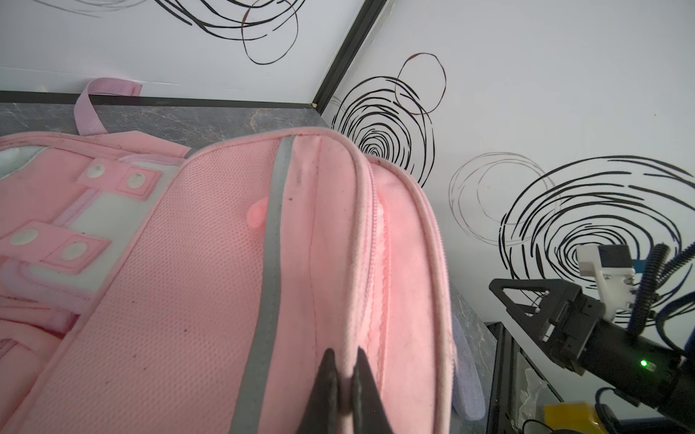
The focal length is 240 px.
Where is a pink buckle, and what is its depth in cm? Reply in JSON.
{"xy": [121, 178], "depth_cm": 23.1}
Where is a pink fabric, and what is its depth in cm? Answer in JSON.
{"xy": [112, 86], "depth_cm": 35.0}
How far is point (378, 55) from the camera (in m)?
0.59
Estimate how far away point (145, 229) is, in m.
0.17
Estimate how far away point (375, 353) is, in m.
0.10
